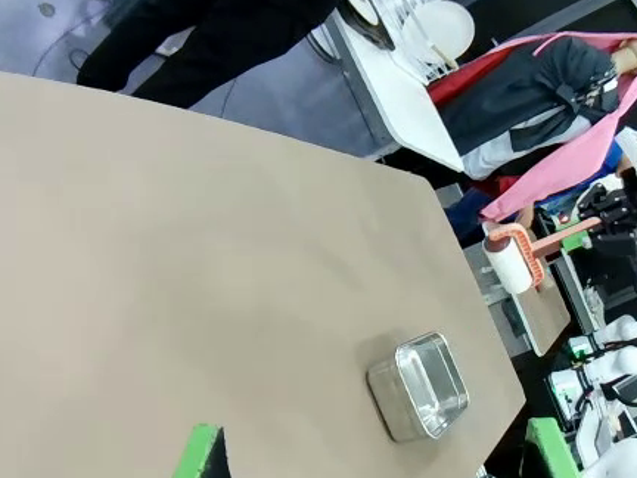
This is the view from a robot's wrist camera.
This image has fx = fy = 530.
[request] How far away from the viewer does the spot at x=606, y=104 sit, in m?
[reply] about 1.835 m
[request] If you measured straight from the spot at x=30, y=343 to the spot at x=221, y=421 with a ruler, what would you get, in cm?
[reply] about 18.4 cm
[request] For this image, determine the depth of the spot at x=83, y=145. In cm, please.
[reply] about 46.5 cm
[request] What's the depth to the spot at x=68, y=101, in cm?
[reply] about 47.2 cm
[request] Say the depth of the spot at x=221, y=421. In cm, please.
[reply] about 44.8 cm
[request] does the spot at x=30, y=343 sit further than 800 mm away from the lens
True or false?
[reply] false
